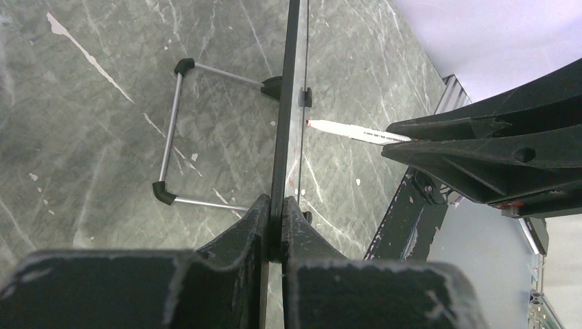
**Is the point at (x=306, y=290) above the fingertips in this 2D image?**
No.

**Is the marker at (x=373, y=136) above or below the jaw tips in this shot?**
In the shot, the marker at (x=373, y=136) is above the jaw tips.

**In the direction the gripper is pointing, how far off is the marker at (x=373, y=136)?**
About 0.062 meters, forward only.

